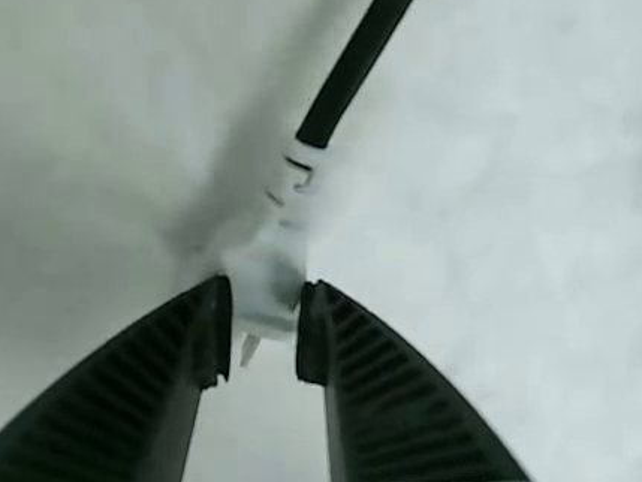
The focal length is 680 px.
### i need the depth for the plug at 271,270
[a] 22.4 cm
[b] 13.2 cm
b

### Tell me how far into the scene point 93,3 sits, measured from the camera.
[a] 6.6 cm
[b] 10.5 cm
b

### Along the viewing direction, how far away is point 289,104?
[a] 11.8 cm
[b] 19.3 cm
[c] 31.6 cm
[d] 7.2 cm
a

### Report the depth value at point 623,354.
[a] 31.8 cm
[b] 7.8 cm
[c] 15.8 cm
c

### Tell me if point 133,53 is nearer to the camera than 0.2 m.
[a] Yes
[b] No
a

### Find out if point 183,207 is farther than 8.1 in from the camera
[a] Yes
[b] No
b

